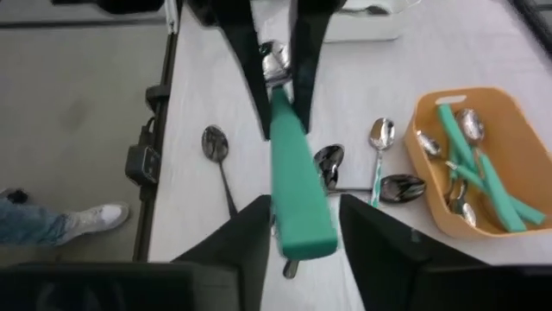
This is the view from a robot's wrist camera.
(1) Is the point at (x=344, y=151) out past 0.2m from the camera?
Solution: Yes.
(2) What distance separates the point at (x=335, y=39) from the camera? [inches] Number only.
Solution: 21.2
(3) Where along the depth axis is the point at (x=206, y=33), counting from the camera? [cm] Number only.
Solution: 56.2
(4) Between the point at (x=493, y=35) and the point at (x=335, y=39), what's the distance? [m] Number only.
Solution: 0.331
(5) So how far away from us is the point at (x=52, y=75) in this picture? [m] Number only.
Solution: 1.597
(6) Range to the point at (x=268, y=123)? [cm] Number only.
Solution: 14.2
